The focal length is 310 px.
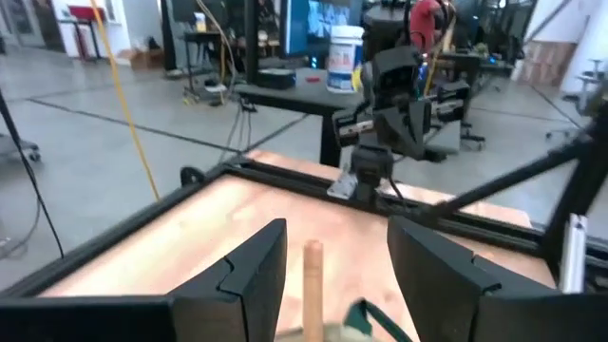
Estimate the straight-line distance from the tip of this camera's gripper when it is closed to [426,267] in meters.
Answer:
0.04

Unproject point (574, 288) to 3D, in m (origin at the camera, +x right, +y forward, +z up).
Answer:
(0.435, 0.494, -0.186)

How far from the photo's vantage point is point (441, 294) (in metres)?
0.07

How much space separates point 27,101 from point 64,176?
8.993 ft

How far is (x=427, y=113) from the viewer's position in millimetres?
410

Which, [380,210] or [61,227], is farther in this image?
[61,227]

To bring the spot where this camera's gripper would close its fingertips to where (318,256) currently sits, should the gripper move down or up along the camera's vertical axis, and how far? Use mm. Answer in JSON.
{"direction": "down", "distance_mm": 48}

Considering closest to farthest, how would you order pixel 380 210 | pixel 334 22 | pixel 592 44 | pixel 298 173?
pixel 380 210 → pixel 298 173 → pixel 334 22 → pixel 592 44

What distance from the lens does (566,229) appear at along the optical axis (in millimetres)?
538

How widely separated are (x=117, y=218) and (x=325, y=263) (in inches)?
77.51

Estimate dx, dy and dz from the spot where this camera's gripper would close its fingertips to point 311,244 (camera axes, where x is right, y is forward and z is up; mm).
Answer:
(-6, 139, -38)

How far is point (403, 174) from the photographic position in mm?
2830

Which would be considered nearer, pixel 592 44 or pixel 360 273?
pixel 360 273

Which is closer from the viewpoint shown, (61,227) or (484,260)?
(484,260)

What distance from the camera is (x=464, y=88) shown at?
0.40 m

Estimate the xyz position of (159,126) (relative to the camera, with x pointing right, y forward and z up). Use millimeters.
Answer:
(-1743, 3617, 553)

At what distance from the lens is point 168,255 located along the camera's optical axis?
532mm

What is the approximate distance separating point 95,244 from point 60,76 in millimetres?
6363

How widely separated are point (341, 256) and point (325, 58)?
0.79 metres

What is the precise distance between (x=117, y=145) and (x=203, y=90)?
1.99 metres

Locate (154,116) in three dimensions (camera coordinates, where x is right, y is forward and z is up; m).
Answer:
(-1.974, 3.966, 0.743)

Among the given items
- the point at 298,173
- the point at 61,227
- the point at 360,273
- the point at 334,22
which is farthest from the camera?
the point at 61,227

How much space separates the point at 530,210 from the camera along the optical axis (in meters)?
2.38

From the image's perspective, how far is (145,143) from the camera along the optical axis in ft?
10.40

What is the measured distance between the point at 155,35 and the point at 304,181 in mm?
6443

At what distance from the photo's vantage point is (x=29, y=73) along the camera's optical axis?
5192mm

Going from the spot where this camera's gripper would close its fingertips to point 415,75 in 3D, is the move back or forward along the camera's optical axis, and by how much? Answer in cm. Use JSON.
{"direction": "forward", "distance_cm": 28.6}
